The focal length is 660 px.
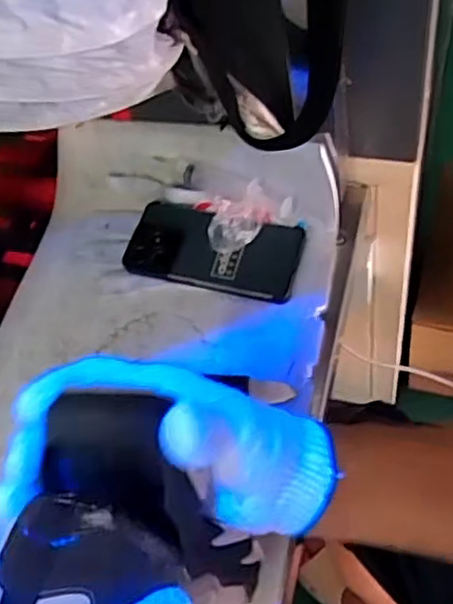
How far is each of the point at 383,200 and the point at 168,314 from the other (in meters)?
0.263

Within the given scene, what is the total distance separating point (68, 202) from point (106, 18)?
0.355 m

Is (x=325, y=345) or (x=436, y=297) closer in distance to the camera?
(x=325, y=345)

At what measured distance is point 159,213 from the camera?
652mm

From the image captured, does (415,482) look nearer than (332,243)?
Yes

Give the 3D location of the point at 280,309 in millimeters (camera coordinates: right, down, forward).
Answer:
(50, 5, 600)

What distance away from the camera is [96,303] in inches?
24.96

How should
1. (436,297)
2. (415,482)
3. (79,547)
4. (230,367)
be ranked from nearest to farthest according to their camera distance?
(79,547) < (415,482) < (230,367) < (436,297)

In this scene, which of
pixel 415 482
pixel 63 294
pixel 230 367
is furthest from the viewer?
pixel 63 294

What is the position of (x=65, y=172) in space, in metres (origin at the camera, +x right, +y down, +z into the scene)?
(-0.164, -0.135, 0.683)

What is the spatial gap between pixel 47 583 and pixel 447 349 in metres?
1.004

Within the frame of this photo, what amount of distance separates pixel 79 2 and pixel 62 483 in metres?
0.243

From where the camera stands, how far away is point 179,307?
2.024 feet

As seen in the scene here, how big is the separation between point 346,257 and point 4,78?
372mm

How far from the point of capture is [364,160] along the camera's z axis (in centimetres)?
63.9

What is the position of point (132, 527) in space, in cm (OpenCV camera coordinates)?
(-4.2, 10.1, 32.0)

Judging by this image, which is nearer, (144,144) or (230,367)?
(230,367)

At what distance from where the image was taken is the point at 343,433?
42.6 cm

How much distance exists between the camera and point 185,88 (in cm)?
48.8

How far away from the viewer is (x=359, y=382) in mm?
1114

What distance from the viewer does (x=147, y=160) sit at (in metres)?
0.676

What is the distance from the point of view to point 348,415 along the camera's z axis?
0.759m

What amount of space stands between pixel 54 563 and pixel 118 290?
0.363 m
